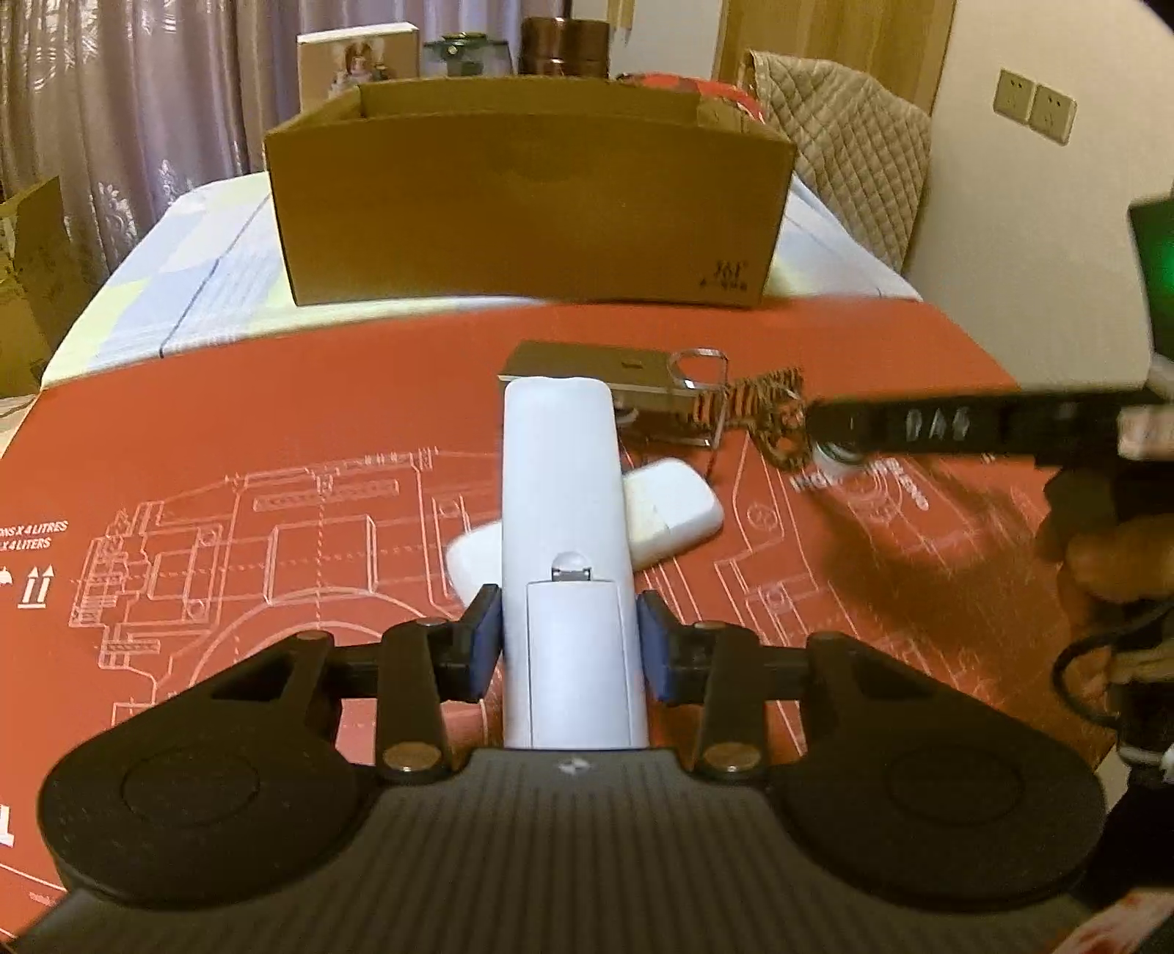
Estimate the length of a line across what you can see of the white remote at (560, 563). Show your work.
True span ≈ 3.6 cm
Opposite edges: (502, 564), (631, 562)
Span in the image = √((631 − 502)² + (564 − 562)²) = 129 px
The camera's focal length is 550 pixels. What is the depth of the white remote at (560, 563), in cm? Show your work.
Distance = focal length × true span ÷ span in the image = 550 × 3.6 ÷ 129 = 15.3 cm
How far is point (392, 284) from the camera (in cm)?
33.6
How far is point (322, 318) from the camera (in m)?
0.33
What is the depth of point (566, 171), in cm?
29.1
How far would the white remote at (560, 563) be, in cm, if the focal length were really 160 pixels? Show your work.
Distance = focal length × true span ÷ span in the image = 160 × 3.6 ÷ 129 = 4.5 cm
